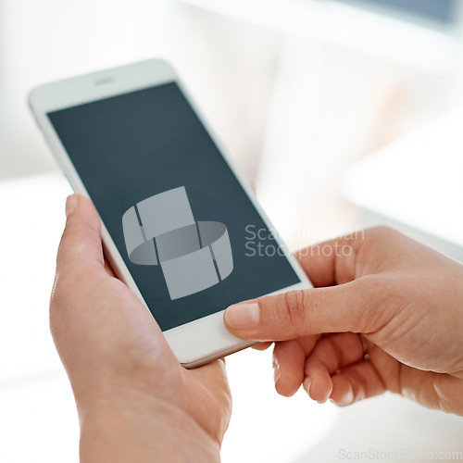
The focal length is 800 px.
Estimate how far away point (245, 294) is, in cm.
34.4
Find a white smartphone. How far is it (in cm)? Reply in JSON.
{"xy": [165, 201], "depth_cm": 35.8}
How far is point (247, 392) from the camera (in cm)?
42.7
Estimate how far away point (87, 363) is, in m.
0.303
